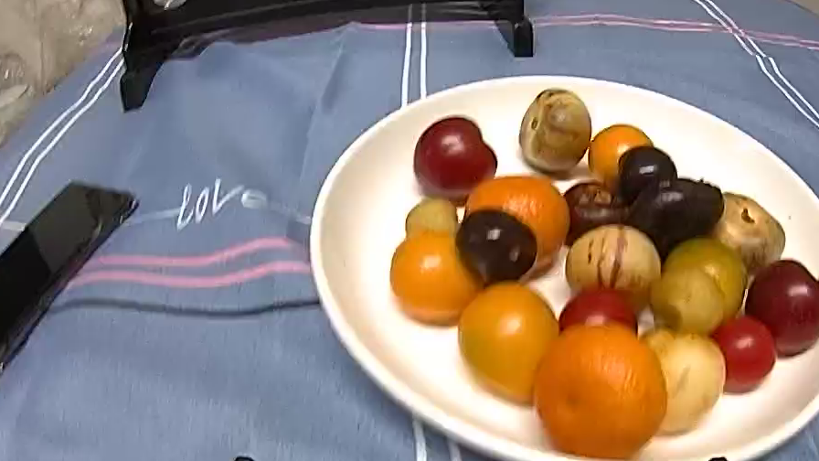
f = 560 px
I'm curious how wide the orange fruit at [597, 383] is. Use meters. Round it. ~0.04 m
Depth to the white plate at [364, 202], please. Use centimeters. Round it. ~27 cm
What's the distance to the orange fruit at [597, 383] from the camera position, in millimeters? ~164 mm
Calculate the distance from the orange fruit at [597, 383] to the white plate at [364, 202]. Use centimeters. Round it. ~16 cm
